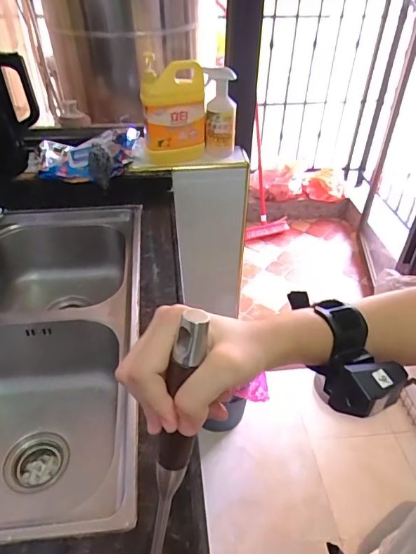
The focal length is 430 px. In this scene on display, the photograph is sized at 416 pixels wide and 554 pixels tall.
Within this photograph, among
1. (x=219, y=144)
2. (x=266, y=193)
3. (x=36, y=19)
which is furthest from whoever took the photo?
(x=266, y=193)

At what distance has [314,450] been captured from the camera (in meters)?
1.348

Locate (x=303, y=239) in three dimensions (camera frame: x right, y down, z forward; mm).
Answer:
(555, -219, 2493)

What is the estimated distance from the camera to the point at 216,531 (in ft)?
3.955

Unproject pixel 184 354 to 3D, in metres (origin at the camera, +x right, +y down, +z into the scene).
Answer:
(-0.014, 0.047, 0.261)

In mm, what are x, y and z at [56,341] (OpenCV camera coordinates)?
(-283, 121, 806)

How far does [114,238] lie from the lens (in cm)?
104.0

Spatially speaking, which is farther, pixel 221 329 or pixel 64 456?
pixel 64 456

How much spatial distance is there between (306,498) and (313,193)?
5.722 feet

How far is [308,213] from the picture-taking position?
2593mm

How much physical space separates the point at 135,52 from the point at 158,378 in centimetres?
135.8

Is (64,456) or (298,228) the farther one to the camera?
(298,228)

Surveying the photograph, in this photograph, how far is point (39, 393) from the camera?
844 millimetres

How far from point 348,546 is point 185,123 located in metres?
1.219

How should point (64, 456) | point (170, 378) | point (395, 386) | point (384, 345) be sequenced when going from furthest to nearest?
point (64, 456)
point (384, 345)
point (395, 386)
point (170, 378)

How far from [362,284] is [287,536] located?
52.84 inches

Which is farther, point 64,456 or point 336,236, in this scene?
point 336,236

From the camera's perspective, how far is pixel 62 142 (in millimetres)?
1119

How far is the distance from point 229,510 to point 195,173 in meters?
0.955

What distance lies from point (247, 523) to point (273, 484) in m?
0.132

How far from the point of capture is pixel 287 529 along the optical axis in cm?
123.0

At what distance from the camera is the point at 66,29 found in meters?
1.293

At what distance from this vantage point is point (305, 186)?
2.574 metres
